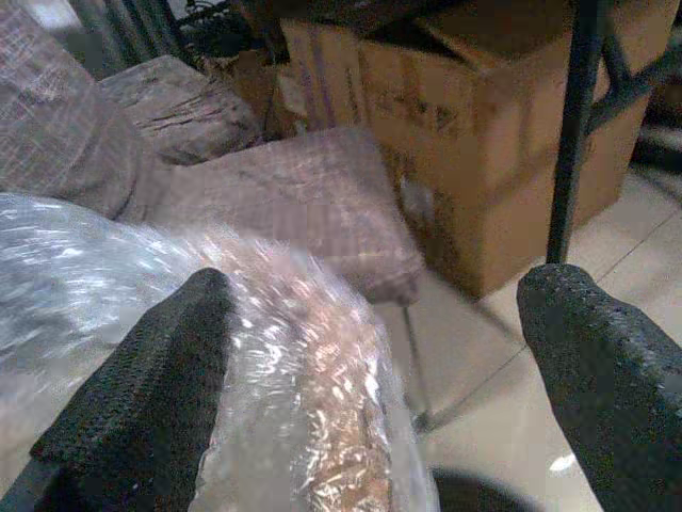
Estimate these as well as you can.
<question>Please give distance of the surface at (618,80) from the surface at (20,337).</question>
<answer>about 69.4 centimetres</answer>
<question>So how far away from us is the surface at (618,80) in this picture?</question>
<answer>about 57.7 centimetres</answer>
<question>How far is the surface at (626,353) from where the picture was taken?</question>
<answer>about 6.6 centimetres</answer>
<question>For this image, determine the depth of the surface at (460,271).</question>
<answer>about 95.8 centimetres</answer>
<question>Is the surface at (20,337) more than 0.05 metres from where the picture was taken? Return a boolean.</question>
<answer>true</answer>
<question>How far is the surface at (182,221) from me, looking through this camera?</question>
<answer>about 69.7 centimetres</answer>
